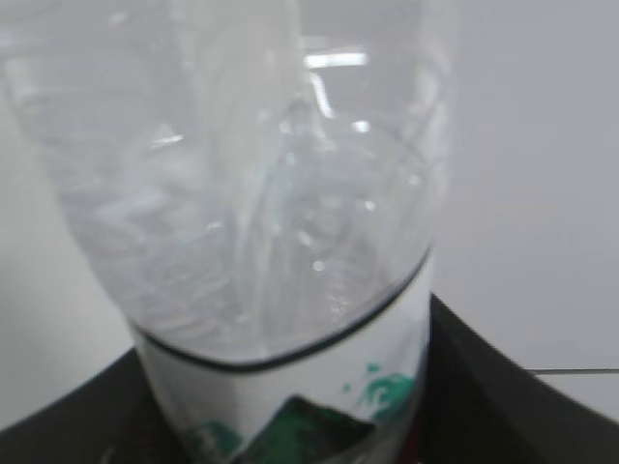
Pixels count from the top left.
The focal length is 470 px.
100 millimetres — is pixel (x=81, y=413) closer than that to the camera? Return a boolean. true
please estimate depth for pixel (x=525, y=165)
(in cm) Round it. Depth: 34 centimetres.
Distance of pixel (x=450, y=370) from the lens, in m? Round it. It's 0.08 metres away.
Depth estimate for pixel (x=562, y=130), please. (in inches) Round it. Around 13 inches.
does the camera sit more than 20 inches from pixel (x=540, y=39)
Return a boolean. false
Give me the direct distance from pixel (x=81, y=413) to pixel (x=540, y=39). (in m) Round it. ~0.33 metres
